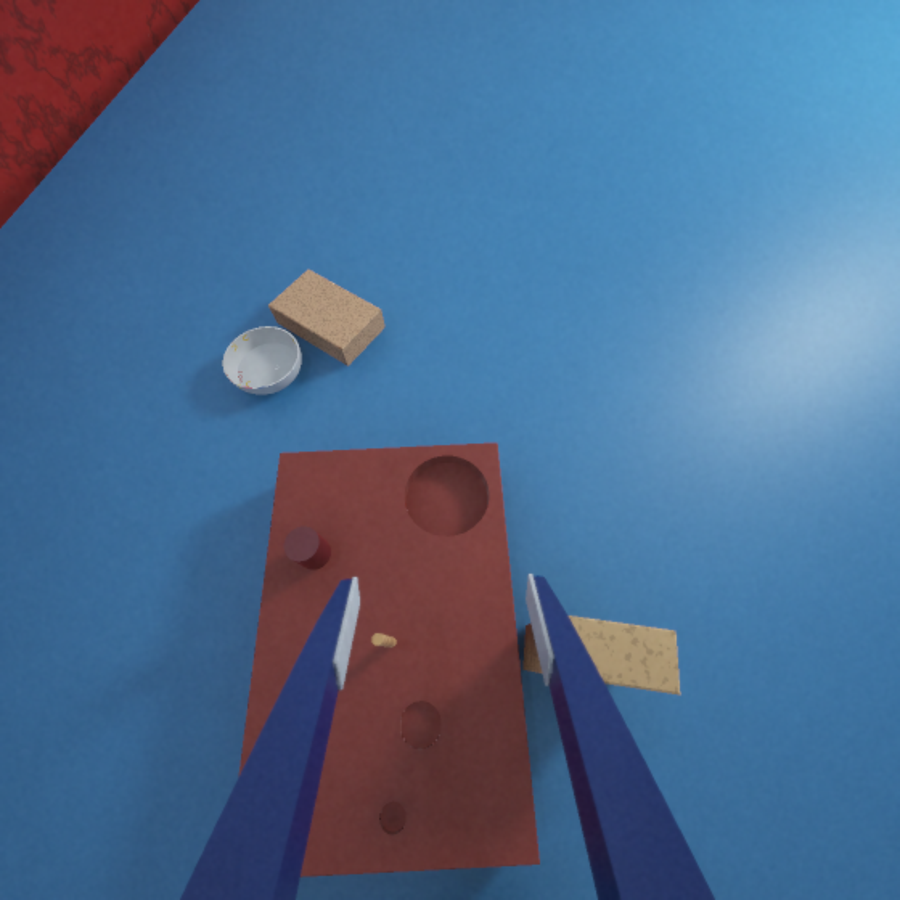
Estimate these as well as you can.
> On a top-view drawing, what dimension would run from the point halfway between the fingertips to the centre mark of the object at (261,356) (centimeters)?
About 20.5 cm
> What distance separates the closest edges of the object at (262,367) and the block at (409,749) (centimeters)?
About 6.0 cm
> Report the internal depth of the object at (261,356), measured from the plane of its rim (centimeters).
About 1.2 cm
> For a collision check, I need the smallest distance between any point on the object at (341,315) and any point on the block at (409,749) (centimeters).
About 8.0 cm
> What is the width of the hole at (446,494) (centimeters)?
About 4.5 cm
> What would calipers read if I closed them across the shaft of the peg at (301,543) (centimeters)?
About 1.6 cm
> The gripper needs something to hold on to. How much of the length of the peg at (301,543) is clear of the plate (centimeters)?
About 2.1 cm
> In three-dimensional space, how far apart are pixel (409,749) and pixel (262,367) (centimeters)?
About 24.7 cm
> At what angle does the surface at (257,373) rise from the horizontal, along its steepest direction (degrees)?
About 0 degrees
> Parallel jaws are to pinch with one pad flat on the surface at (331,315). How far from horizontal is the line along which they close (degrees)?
About 90 degrees
